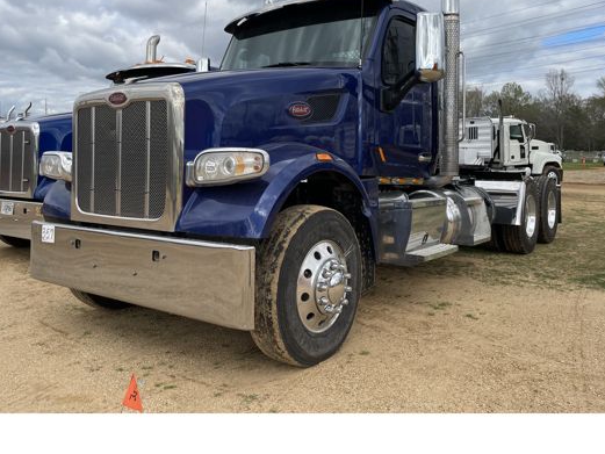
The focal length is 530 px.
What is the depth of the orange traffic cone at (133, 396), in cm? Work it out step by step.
Edges: (131, 375), (138, 412)
Actual size ~ 21.1 cm
Size in the image = sqrt((138 - 131)**2 + (412 - 375)**2) = 38 px
Distance = focal length * actual size / size in the image = 530 * 21.1 / 38 = 294.3 cm
